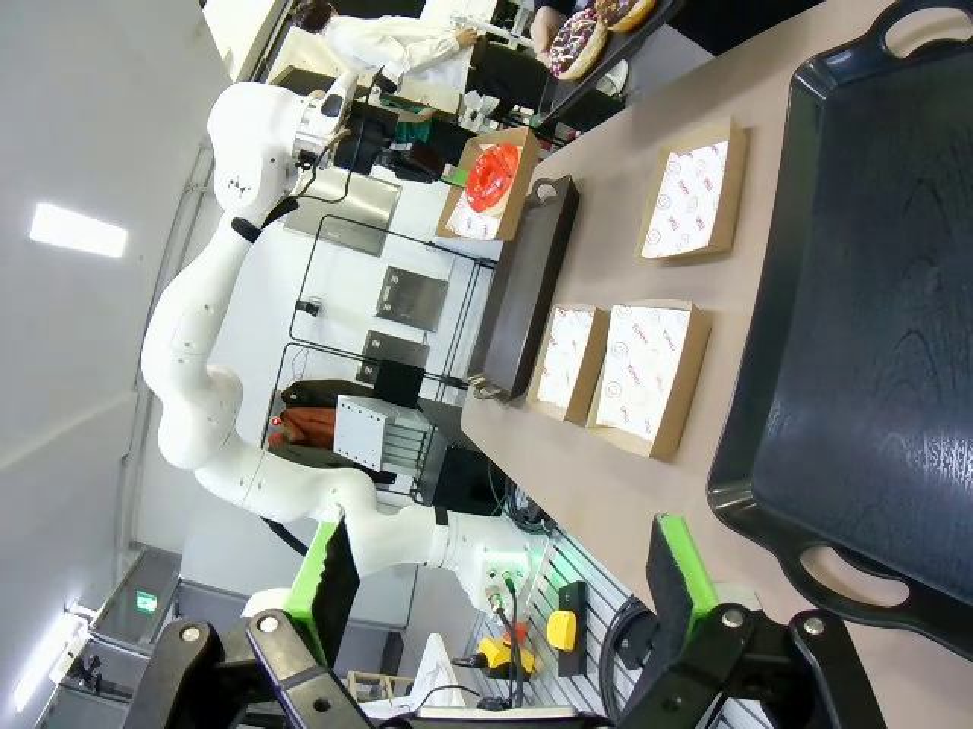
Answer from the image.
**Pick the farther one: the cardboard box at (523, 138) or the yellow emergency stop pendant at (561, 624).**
The yellow emergency stop pendant.

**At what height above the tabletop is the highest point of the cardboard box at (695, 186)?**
2.4 cm.

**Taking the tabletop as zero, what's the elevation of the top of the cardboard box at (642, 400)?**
3.0 cm.

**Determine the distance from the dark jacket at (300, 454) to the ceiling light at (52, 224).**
233.6 cm.

